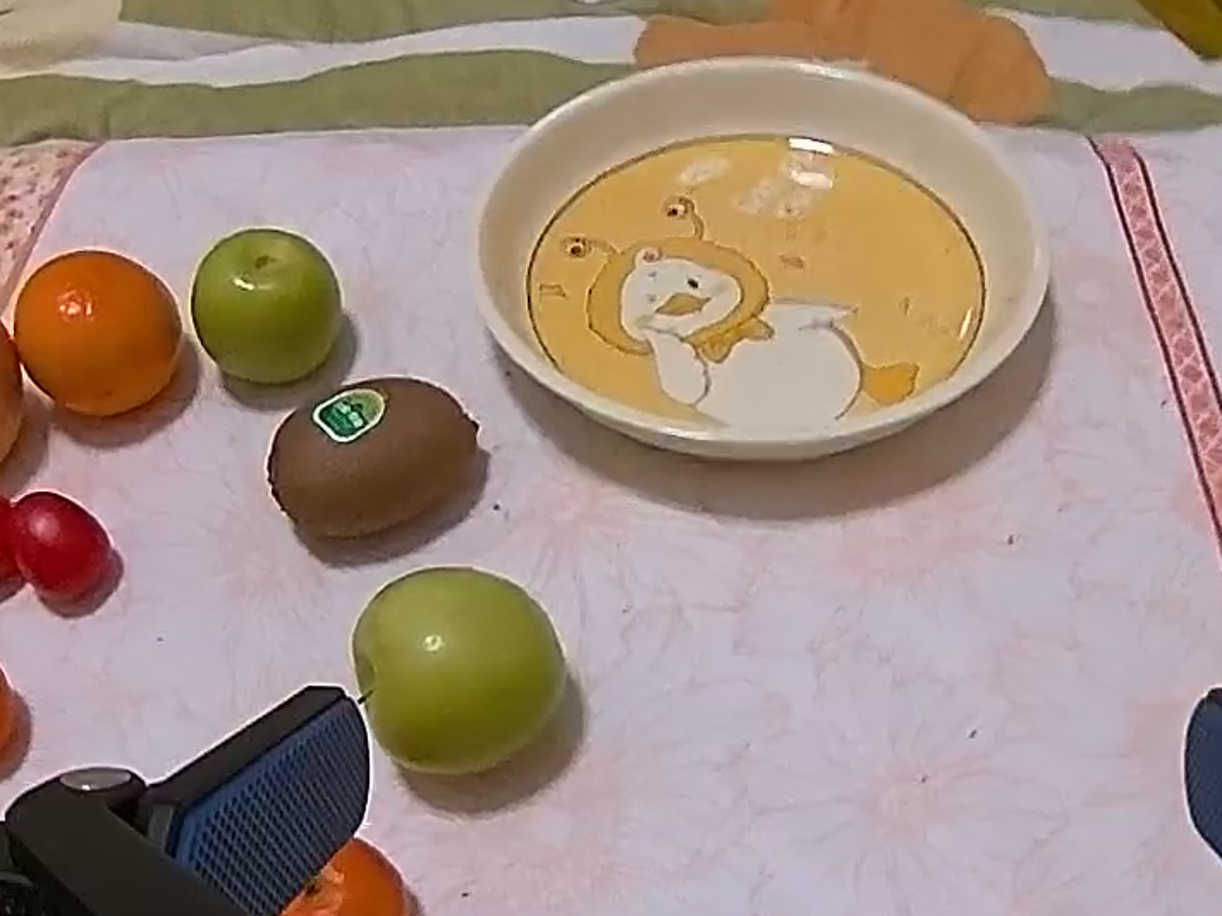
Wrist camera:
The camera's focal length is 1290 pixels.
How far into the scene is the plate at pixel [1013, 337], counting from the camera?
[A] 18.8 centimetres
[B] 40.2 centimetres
B

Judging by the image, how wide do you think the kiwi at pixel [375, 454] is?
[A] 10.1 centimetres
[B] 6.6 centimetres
B

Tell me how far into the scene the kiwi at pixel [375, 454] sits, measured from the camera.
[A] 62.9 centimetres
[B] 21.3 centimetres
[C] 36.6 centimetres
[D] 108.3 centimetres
C

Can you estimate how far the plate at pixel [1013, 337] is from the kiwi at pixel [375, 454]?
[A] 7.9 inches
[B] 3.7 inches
A

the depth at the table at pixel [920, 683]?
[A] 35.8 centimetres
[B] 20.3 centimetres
A

